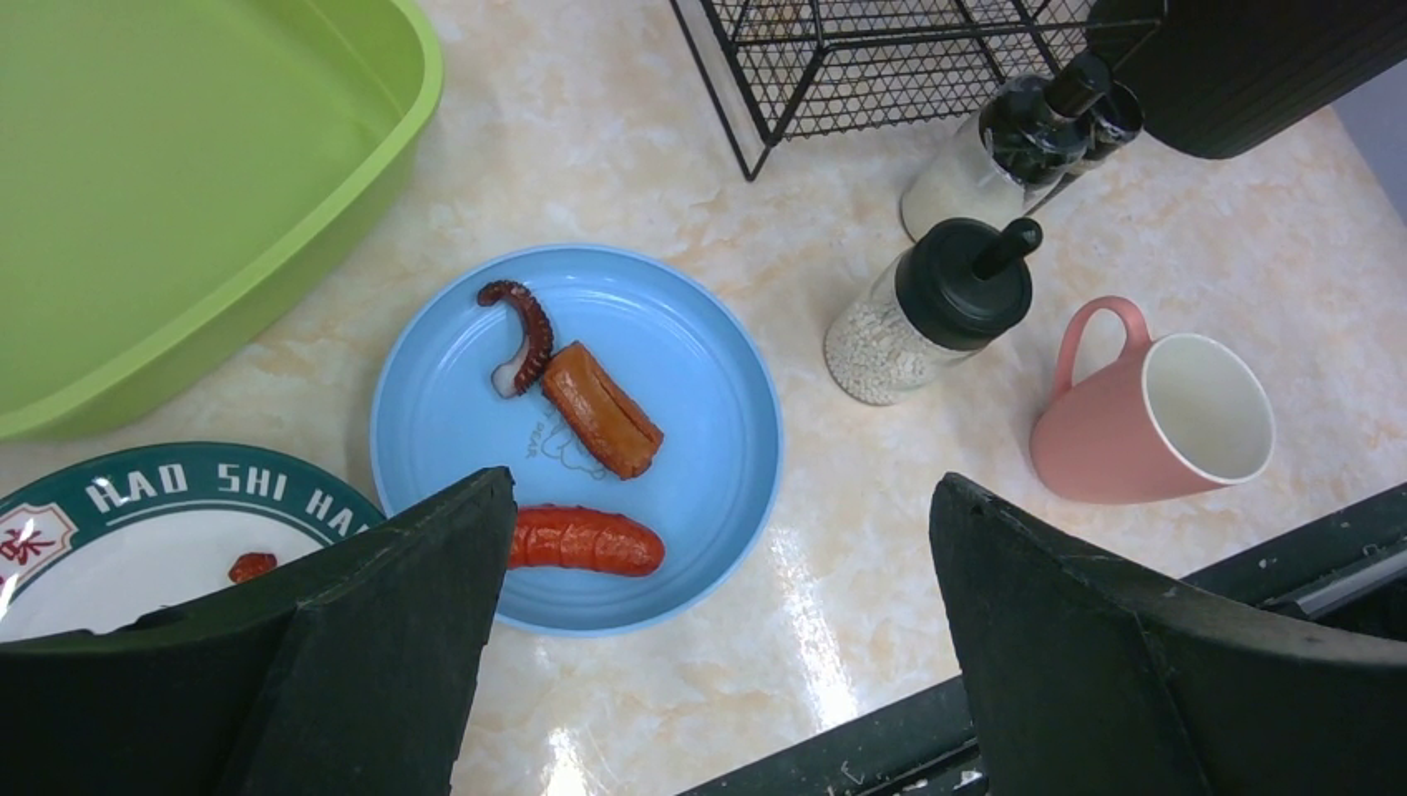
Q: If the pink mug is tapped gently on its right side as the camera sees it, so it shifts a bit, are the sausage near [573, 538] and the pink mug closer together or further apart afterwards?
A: Closer together
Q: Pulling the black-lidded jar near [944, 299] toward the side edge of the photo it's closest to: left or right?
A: Right
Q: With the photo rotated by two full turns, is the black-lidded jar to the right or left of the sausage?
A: Right
